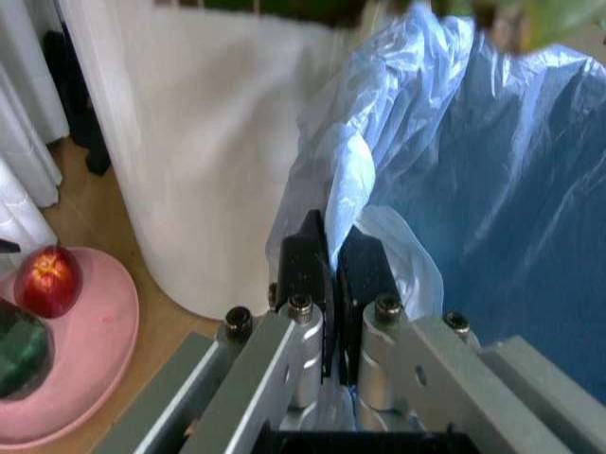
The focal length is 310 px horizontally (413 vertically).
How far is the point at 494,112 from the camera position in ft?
0.602

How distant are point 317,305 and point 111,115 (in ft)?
1.025

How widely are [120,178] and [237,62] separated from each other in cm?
23.4

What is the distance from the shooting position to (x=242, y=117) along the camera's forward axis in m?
0.270

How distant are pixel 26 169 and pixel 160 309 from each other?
0.833 ft

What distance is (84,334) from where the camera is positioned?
448 mm

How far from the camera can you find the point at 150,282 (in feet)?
1.682

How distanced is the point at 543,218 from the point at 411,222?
0.284ft

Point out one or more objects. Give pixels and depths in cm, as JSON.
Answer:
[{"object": "pink dish", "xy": [85, 369], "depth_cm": 42.8}, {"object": "red apple", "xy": [48, 280], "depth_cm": 41.1}]

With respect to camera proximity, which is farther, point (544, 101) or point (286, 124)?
point (286, 124)

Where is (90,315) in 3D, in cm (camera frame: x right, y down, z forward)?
(-31.9, 9.9, 46.1)

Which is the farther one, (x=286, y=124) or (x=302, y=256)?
(x=286, y=124)

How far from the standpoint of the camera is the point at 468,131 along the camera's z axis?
196mm

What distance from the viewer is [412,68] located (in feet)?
0.465

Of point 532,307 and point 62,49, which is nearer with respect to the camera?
point 532,307

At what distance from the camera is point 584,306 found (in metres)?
0.202

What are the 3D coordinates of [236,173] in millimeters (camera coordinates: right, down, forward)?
(-66, -41, 310)

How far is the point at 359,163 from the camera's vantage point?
11.6cm
